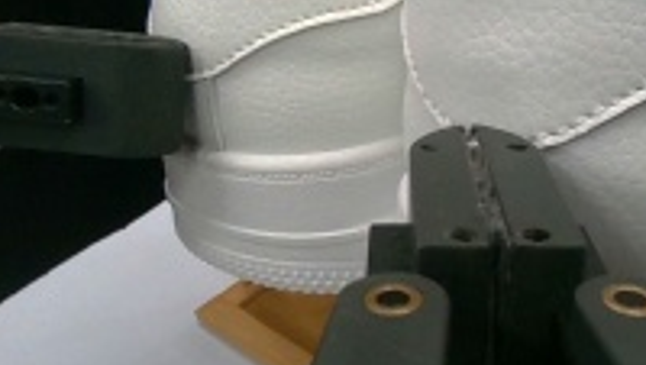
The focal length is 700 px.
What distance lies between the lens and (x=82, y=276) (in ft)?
1.782

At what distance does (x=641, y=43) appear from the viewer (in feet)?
0.305

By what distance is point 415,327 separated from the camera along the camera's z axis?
66 mm

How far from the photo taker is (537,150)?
105 millimetres

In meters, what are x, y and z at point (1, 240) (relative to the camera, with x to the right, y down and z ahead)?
(-0.537, 0.096, 1.267)

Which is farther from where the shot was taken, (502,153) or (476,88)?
(476,88)

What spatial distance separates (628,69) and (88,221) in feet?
4.446

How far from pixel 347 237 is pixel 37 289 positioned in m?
0.413

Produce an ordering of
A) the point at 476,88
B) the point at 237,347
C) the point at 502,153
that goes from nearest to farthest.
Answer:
the point at 502,153 → the point at 476,88 → the point at 237,347

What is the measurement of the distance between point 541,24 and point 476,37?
1.7 cm

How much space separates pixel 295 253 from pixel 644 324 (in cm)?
13.8

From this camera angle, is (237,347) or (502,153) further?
(237,347)

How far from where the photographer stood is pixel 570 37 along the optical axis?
101 mm

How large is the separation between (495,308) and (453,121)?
0.062m

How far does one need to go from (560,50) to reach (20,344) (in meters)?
0.472

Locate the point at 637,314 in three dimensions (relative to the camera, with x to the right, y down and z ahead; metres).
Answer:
(0.030, 0.013, 0.065)

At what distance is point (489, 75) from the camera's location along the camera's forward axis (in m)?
0.120

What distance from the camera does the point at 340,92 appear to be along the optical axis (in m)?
0.178

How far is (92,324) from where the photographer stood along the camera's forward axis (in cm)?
49.5

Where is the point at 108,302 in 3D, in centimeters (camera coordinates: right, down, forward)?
(-14.5, 8.1, 51.0)

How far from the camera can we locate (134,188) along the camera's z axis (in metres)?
1.411

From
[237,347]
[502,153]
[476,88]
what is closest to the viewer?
[502,153]
